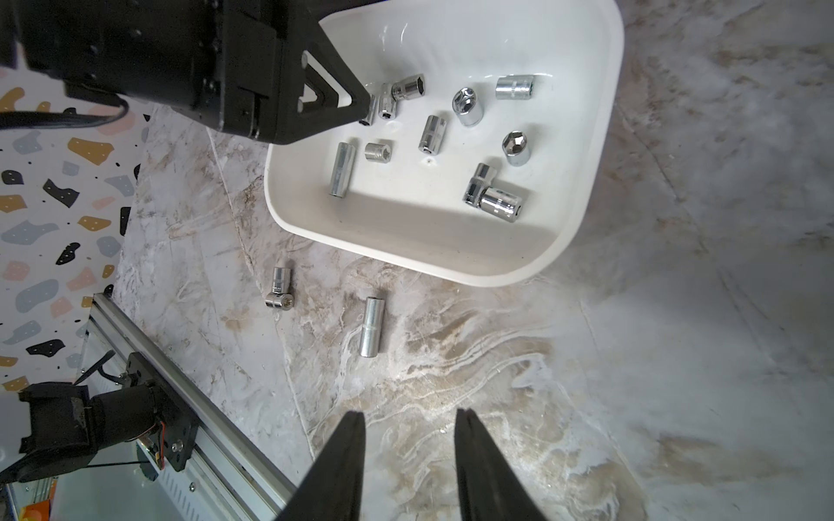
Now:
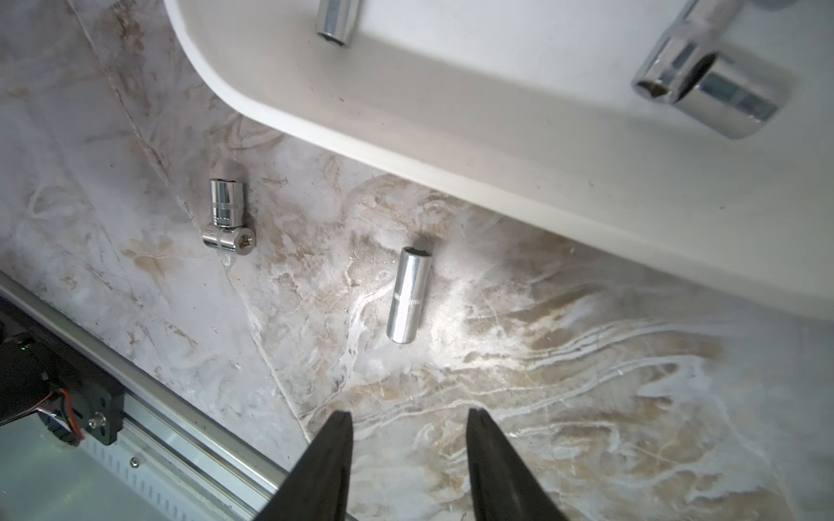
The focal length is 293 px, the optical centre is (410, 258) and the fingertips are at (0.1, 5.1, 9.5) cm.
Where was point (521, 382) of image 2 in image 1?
[442, 385]
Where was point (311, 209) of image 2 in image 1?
[324, 280]
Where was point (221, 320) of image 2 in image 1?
[268, 359]
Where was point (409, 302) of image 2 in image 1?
[371, 328]
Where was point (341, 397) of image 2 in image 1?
[334, 412]
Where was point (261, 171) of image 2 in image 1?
[301, 262]
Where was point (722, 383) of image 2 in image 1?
[558, 372]
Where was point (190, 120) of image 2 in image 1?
[269, 238]
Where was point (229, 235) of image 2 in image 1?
[279, 298]
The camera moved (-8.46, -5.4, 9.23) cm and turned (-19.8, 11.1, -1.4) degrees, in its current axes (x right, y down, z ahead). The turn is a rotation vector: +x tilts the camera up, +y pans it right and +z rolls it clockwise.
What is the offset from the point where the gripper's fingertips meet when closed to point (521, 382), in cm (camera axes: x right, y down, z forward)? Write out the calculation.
Same point in image 1: (442, 385)
Lens distortion: small
Without the rotation = (442, 385) rotated by (19.8, -11.1, 1.4) degrees = (383, 276)
Shift in x = 383 - 521 = -138 px
Pixels from centre = 383 - 410 = -27 px
Depth = (focal length * move right - pixels from centre * move ahead) / shift = (293 * (-8.46) - (-27) * 9.23) / (-138) = (-2478.78 - (-249.21)) / (-138) = -2229.57 / (-138) = 16.2 cm
Right of the camera ~ 6.1 cm
Down from the camera ~ 6.4 cm
From the fingertips = (right, down, depth) - fingertips = (6.1, 6.4, 16.2) - (0.1, 5.1, 9.5) = (6.0, 1.3, 6.7) cm
If I closed now, would that point be between the fingertips? no
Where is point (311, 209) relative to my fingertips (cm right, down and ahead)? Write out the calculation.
Same point in image 1: (324, 280)
Lens distortion: small
Without the rotation = (324, 280) rotated by (19.8, -11.1, 1.4) degrees = (253, 171)
Shift in x = 253 - 311 = -58 px
Pixels from centre = 253 - 410 = -157 px
Depth = (focal length * move right - pixels from centre * move ahead) / shift = (293 * (-8.46) - (-157) * 9.23) / (-58) = (-2478.78 - (-1449.11)) / (-58) = -1029.67 / (-58) = 17.8 cm
Right of the camera ~ -6.0 cm
Down from the camera ~ -2.8 cm
From the fingertips = (right, down, depth) - fingertips = (-6.0, -2.8, 17.8) - (0.1, 5.1, 9.5) = (-6.1, -7.9, 8.3) cm
If I closed now, would that point be between the fingertips? no
